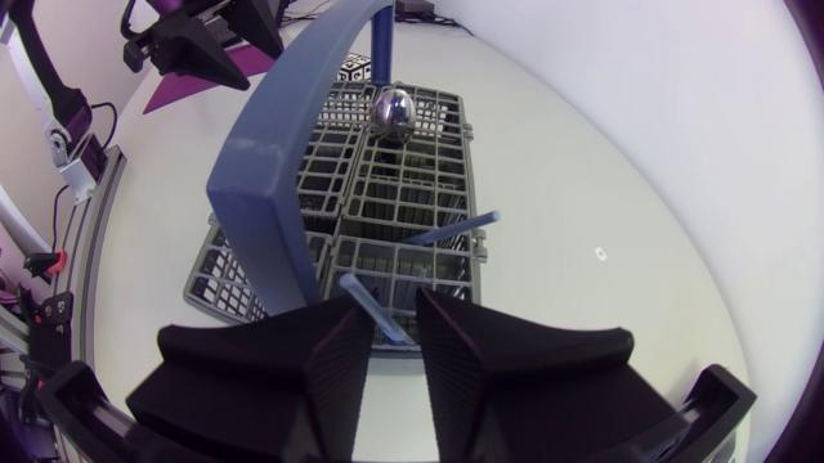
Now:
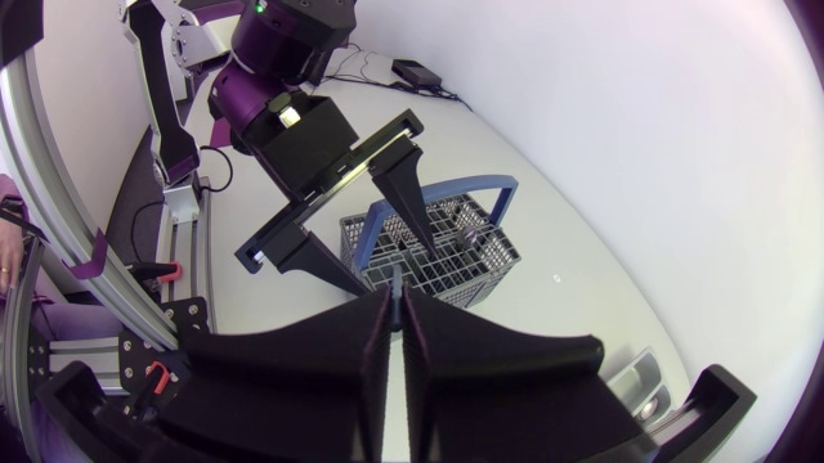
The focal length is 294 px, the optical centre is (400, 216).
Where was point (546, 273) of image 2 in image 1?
[584, 246]
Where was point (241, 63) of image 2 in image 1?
moved
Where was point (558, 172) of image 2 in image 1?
[591, 100]
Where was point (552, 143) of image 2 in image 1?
[580, 61]
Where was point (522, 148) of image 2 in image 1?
[540, 72]
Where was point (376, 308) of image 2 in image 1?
on the gripper
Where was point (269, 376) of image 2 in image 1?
on the gripper
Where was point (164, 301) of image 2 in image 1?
[53, 296]
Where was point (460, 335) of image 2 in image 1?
on the gripper
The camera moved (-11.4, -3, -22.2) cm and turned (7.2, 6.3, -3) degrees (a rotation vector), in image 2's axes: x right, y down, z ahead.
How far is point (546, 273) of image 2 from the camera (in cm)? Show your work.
Match in image 1: (584, 246)
Lens distortion: too large to triangulate
Estimated depth ≈ 54.2 cm
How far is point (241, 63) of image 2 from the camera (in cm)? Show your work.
Match in image 1: it moved, so can't triangulate
Estimated depth ≈ 14.2 cm
